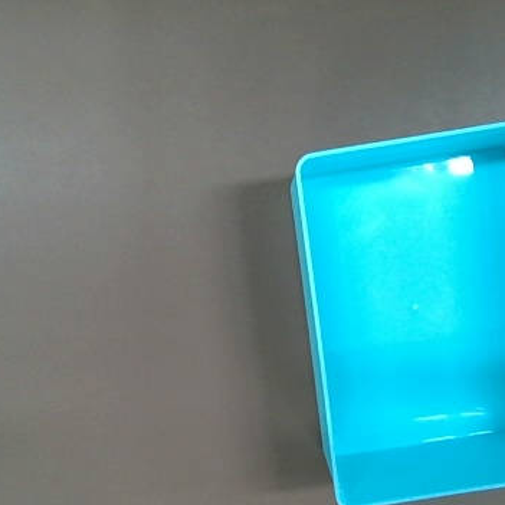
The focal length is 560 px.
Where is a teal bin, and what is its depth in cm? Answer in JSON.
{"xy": [430, 304], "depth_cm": 57.9}
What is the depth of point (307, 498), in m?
0.617
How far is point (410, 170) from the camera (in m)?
0.556
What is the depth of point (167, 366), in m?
0.593
